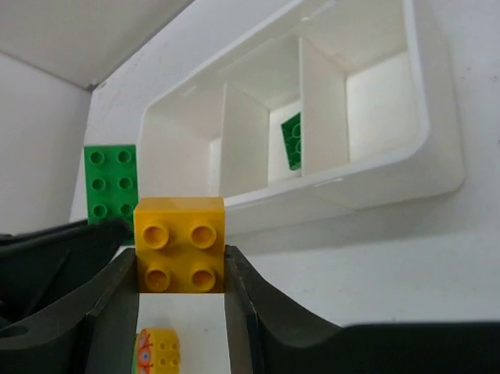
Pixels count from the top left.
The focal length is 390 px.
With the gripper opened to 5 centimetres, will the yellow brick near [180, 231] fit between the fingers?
yes
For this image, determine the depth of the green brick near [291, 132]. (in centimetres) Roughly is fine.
Estimated at 34 centimetres.
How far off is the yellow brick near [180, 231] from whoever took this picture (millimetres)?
It's 133 millimetres away.
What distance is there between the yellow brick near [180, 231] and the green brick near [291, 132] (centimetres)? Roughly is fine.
My estimate is 23 centimetres.
